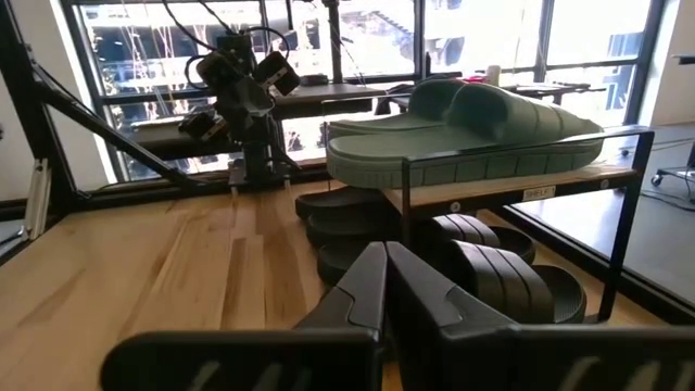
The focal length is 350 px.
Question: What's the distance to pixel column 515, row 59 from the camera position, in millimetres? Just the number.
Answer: 3931

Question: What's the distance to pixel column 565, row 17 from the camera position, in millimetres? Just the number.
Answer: 3856

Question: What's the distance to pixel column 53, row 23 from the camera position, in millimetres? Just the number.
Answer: 2706

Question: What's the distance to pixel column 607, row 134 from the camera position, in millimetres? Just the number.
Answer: 287

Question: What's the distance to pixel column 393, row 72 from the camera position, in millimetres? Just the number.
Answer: 3674

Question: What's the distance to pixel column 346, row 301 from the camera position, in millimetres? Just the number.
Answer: 67

